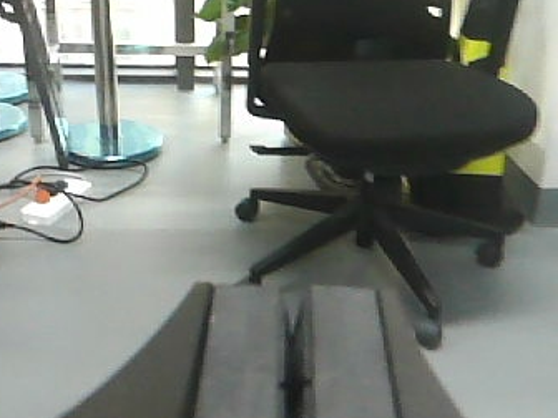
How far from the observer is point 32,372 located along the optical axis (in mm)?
1482

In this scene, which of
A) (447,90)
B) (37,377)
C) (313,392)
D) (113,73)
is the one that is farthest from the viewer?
(113,73)

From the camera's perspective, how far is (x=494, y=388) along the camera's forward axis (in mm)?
1501

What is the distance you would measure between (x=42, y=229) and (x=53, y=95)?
35.1cm

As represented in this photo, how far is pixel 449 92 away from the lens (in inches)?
63.79

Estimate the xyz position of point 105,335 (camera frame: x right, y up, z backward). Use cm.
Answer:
(-33.1, -24.2, -158.7)

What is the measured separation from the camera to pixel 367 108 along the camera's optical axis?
1.517 metres

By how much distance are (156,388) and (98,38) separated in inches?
88.47

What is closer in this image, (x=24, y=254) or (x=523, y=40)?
(x=24, y=254)

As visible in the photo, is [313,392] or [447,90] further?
[447,90]

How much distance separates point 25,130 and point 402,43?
1.249 meters

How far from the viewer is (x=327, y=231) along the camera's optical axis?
5.798 feet

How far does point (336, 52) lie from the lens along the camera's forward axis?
74.62 inches

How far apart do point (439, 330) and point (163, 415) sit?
155.7cm

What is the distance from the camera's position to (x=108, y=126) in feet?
7.697

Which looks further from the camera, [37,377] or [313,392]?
[37,377]

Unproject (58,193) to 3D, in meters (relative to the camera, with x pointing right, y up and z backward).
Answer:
(-0.555, 0.040, -2.080)

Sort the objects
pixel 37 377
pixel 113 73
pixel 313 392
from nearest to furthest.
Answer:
pixel 313 392, pixel 37 377, pixel 113 73

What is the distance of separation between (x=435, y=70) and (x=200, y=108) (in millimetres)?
1237

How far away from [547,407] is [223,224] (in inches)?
34.76

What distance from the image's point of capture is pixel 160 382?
91 mm

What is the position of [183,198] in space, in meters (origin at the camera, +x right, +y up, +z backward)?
(-0.250, 0.029, -2.164)

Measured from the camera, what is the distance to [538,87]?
2.014 meters
